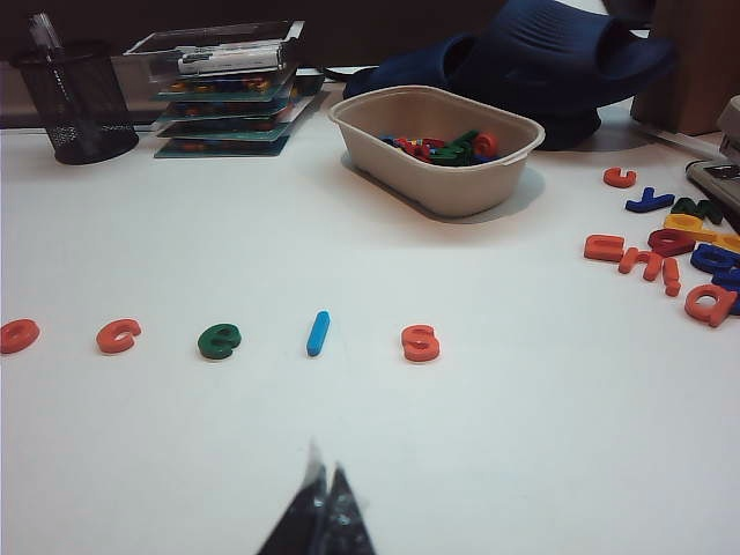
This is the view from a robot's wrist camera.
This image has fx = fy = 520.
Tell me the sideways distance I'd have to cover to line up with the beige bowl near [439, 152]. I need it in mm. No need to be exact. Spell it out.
Fifty-five millimetres to the right.
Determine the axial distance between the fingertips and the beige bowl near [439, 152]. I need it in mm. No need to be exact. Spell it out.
Three hundred seventy-three millimetres.
